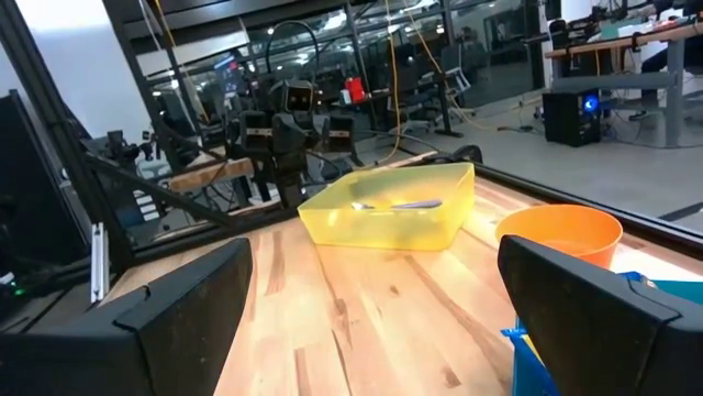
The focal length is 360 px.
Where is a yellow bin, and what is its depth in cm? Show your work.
Position in the image: (349, 216)
Edges: (301, 218), (472, 204)
Span in the image = √((472 - 301)² + (218 - 204)²) = 172 px
True span ≈ 27.2 cm
Distance = focal length × true span / span in the image = 360 × 27.2 / 172 = 56.9 cm
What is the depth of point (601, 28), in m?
3.19
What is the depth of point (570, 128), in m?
3.24
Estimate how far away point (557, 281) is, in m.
0.08
